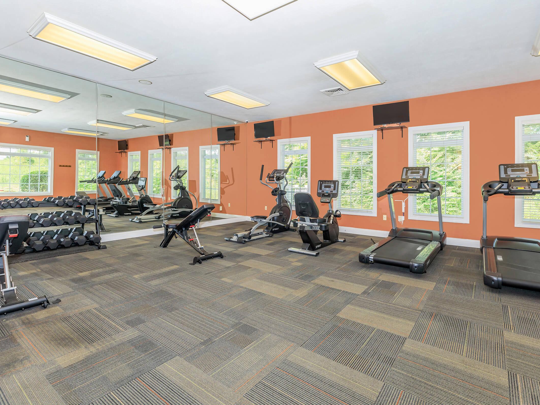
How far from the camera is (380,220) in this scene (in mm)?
5996

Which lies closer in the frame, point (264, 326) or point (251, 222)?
point (264, 326)

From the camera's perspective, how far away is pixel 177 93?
5.53 m

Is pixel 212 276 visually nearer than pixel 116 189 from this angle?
Yes

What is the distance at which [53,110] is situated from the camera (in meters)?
4.94

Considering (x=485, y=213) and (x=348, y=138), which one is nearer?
(x=485, y=213)

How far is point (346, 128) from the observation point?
6.37 m

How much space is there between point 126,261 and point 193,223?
1079 millimetres

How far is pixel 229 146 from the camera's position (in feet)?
25.7

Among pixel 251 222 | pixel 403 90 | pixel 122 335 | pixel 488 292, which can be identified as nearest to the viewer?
pixel 122 335

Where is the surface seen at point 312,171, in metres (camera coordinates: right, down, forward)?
(1.06, -0.76, 6.96)

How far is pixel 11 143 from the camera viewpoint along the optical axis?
436cm

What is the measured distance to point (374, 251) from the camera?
4.05 meters

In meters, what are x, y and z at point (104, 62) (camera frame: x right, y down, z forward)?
(-2.32, -1.97, 4.06)

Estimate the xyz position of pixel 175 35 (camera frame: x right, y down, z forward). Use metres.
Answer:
(-1.09, -1.94, 3.32)

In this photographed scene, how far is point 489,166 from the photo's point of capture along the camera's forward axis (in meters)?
4.82

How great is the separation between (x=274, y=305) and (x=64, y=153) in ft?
14.9

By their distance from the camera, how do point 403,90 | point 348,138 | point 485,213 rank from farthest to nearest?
point 348,138, point 403,90, point 485,213

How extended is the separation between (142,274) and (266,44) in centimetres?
327

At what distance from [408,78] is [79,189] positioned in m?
5.86

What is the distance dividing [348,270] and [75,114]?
527 centimetres

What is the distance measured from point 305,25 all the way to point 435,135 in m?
3.66

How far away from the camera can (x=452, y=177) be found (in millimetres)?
5193
